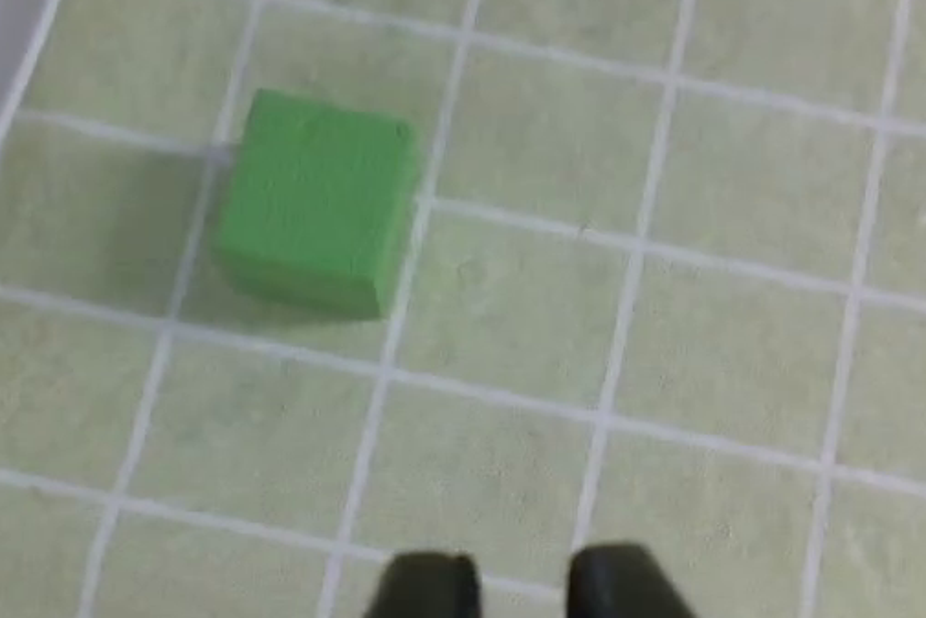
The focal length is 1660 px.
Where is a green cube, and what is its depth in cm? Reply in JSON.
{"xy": [319, 200], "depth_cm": 33.0}
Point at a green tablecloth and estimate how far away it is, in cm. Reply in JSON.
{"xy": [886, 253], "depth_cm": 36.2}
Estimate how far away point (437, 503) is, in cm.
34.8
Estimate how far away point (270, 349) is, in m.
0.358
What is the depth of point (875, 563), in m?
0.345
